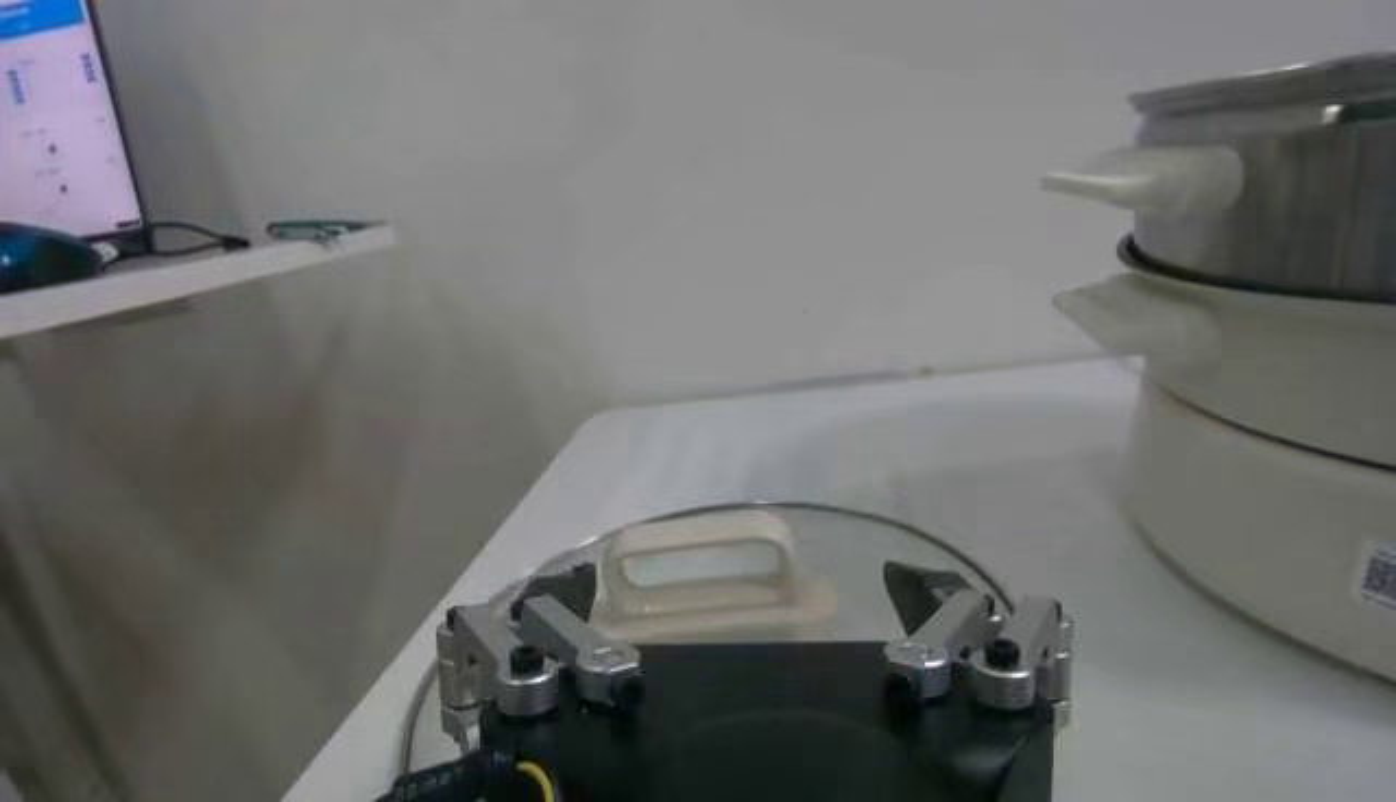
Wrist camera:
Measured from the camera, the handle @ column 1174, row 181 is 26.1 centimetres away.
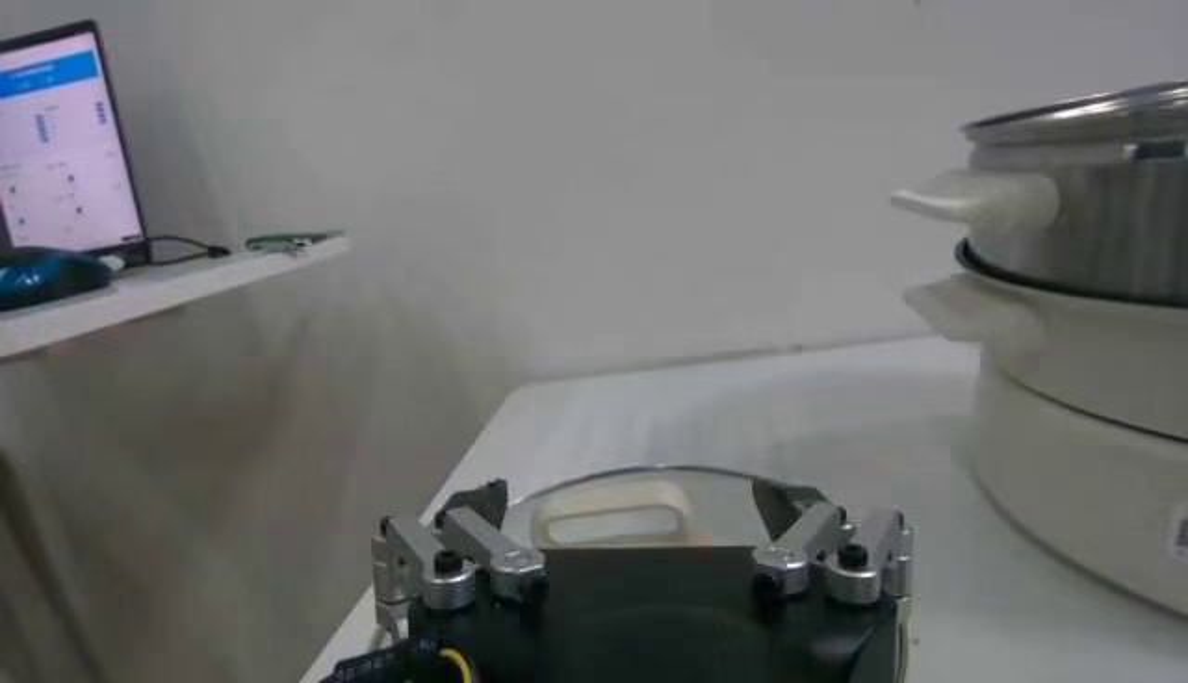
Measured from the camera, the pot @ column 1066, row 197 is 25.4 centimetres away.
